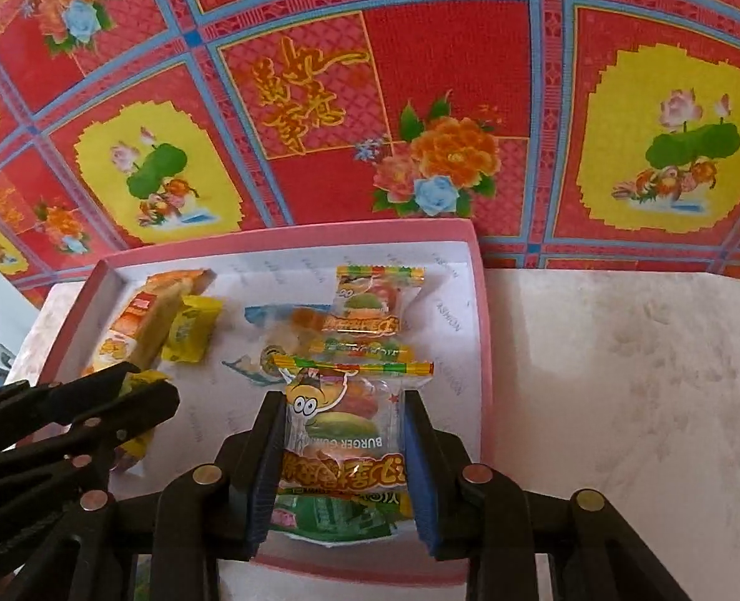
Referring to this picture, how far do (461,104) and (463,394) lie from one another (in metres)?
0.13

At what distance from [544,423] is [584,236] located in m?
0.11

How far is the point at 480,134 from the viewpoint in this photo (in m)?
0.16

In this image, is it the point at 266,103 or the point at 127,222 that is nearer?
the point at 266,103

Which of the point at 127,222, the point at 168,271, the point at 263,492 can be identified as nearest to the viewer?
the point at 263,492

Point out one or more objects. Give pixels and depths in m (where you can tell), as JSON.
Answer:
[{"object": "small pale marbled table", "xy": [626, 415], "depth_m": 0.147}, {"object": "clear burger gummy pack", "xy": [345, 434]}, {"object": "tray", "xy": [482, 352], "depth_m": 0.163}]

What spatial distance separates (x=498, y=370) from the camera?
0.18 m

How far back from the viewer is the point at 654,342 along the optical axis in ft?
0.54

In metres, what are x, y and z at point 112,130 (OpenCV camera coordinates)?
(-0.146, -0.099, 0.167)

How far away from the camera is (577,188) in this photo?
0.17m

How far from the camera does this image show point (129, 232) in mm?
240

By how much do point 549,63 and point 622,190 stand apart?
0.08 meters

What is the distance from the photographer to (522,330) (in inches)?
7.50

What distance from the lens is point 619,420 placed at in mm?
147

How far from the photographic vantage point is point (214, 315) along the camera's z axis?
0.22 meters

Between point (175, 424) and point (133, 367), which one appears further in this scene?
point (175, 424)

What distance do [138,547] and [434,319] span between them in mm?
170

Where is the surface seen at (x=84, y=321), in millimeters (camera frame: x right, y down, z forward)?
(-219, 16, 236)
